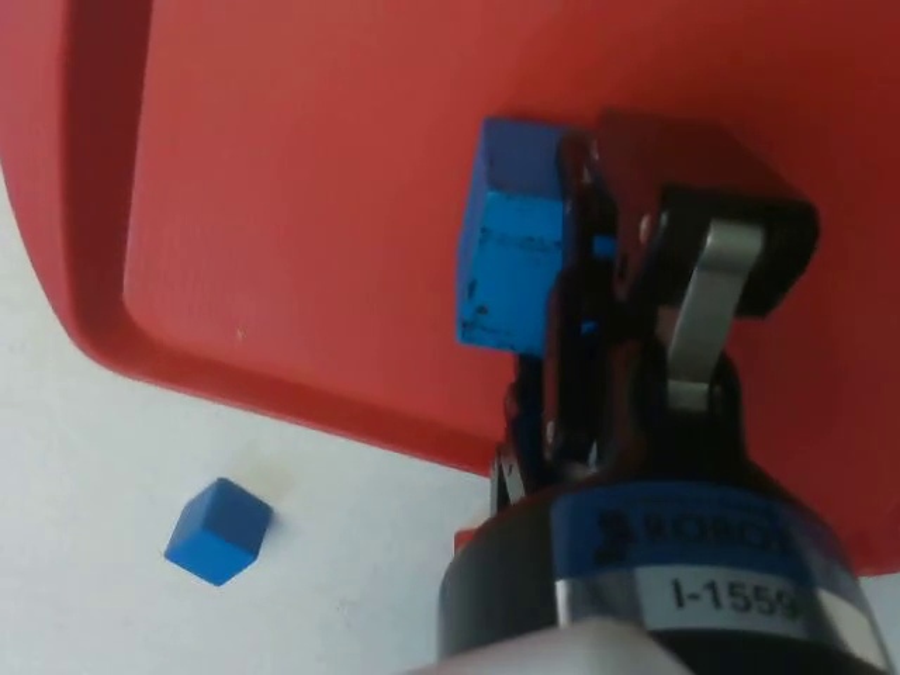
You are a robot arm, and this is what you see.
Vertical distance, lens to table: 265 mm
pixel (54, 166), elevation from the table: 26 mm
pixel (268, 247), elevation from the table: 0 mm
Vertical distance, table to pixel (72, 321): 20 mm
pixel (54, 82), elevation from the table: 29 mm
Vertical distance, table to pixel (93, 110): 18 mm
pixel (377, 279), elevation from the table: 0 mm
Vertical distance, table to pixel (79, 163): 21 mm
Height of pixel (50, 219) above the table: 25 mm
